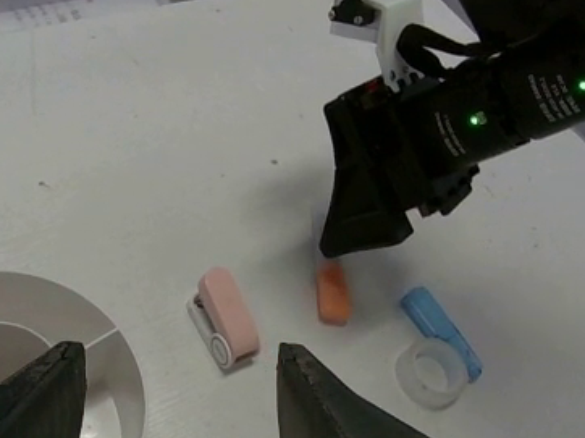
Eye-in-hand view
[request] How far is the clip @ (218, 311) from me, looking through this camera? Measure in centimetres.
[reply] 43.4 centimetres or so.
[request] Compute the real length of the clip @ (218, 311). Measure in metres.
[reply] Probably 0.062 metres.
